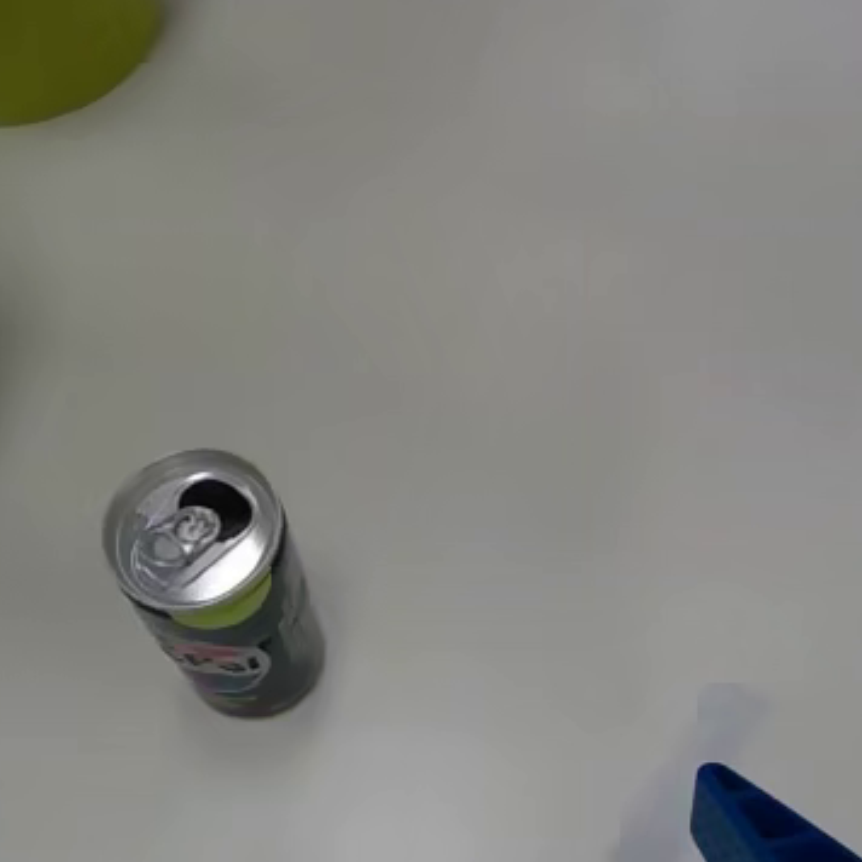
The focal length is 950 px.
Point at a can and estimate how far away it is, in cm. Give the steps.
Position in the image: (216, 567)
Opposite edges: (140, 618), (297, 553)
Apparent size = √((297 - 140)² + (618 - 553)²) = 170 px
Actual size ≈ 4.9 cm
Distance = focal length × actual size / apparent size = 950 × 4.9 / 170 = 27.4 cm
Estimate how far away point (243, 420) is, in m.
0.412
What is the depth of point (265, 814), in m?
0.333
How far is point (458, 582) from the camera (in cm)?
36.6
